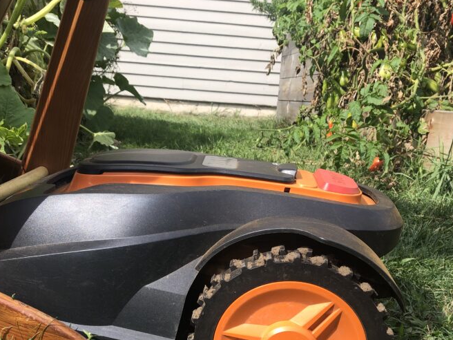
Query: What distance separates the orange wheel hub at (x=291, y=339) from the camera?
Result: 98 centimetres
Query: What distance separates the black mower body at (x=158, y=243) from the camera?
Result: 100 centimetres
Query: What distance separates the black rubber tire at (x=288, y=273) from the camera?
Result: 98 centimetres
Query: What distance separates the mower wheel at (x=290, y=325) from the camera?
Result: 98 centimetres
